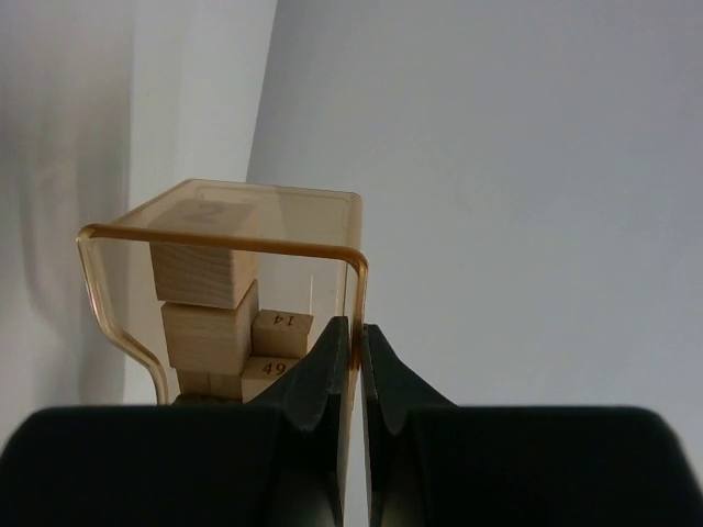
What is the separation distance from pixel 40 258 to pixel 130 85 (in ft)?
0.237

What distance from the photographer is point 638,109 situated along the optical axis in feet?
1.758

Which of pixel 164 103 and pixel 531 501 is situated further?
pixel 164 103

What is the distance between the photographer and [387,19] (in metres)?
0.486

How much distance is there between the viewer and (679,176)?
1.843ft

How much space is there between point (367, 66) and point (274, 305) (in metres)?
0.421

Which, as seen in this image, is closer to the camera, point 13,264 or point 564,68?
point 13,264

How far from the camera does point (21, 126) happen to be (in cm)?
10.5

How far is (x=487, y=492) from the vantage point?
0.031m

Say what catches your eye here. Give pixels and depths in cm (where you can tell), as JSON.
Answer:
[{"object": "blocks", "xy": [203, 275], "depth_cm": 13.3}, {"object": "thin tray wall", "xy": [354, 288]}]

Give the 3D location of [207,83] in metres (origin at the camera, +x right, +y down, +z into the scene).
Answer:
(-0.090, -0.109, 0.253)

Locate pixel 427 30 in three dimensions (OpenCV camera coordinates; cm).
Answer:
(7.9, -27.5, 49.4)

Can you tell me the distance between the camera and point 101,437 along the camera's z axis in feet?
0.106

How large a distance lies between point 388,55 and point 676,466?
0.539 metres

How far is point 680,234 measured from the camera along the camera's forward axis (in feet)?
1.932

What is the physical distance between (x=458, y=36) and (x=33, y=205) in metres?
0.501

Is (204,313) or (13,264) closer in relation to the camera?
(13,264)

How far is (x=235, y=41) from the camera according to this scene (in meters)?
0.294
